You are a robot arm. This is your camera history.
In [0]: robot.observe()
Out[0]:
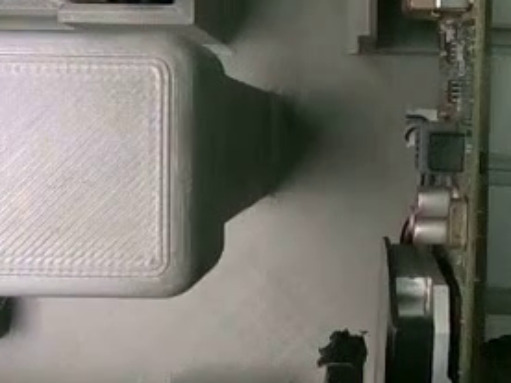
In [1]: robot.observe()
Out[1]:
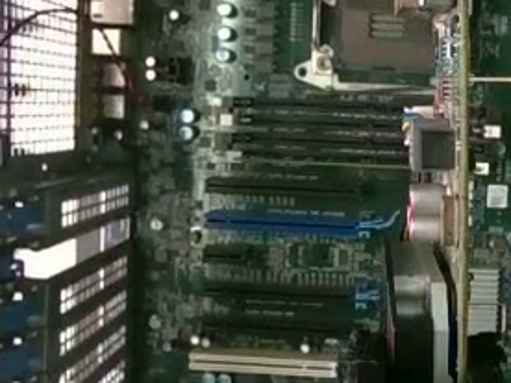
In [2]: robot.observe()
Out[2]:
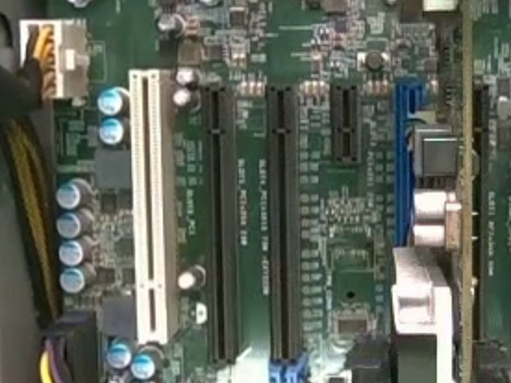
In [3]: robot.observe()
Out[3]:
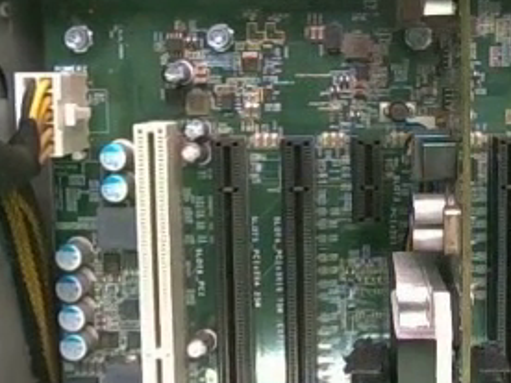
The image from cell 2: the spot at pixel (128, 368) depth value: 254 millimetres
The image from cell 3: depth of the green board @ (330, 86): 217 millimetres
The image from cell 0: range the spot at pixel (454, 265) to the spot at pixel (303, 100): 88 millimetres
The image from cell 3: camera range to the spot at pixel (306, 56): 217 millimetres
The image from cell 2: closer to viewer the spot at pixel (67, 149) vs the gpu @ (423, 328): the gpu @ (423, 328)
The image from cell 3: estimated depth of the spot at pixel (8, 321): 226 millimetres
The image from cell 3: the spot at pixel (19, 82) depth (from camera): 208 millimetres
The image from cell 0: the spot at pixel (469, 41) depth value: 141 millimetres
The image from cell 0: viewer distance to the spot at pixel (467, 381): 140 millimetres
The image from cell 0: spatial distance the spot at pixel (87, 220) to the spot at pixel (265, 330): 151 millimetres
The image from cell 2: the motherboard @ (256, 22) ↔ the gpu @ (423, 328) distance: 134 millimetres
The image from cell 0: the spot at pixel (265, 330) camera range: 226 millimetres
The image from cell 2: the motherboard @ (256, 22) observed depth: 237 millimetres
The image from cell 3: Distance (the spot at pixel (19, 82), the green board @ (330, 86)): 86 millimetres
